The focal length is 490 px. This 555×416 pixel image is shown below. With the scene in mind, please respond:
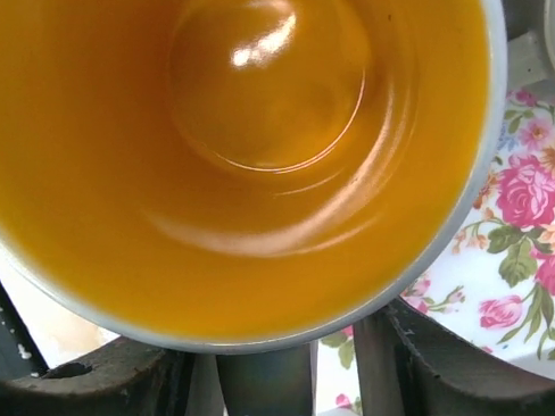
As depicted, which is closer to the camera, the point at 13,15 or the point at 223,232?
the point at 13,15

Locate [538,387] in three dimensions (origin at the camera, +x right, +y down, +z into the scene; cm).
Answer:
(3.5, 2.4, 6.3)

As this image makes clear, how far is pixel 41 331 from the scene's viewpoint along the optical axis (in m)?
0.225

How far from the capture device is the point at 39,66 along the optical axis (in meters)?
0.094

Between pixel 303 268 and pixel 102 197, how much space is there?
44 millimetres

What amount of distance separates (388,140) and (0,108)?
0.254 ft

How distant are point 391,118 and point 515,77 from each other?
0.053 meters

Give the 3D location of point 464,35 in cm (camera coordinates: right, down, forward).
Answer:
(3.1, -2.9, 7.9)

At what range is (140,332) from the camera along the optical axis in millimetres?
78

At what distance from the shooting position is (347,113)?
13.7cm

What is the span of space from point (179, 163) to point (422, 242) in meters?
0.073

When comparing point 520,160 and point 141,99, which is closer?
point 141,99

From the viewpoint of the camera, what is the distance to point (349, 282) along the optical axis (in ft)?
0.271

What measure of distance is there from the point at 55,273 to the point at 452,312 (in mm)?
175

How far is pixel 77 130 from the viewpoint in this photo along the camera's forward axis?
104 mm

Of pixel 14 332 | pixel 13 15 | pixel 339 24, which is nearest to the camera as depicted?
pixel 13 15

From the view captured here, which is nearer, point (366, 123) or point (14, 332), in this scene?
point (366, 123)

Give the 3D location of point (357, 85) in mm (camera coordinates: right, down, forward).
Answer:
(22, -34, 135)

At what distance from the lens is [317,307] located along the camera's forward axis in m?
0.080

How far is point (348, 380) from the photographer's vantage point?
8.74 inches

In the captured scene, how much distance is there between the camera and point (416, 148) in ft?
0.320

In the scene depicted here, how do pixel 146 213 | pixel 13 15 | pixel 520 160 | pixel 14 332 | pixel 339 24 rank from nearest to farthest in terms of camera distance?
pixel 13 15, pixel 146 213, pixel 339 24, pixel 520 160, pixel 14 332

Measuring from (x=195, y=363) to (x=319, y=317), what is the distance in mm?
26
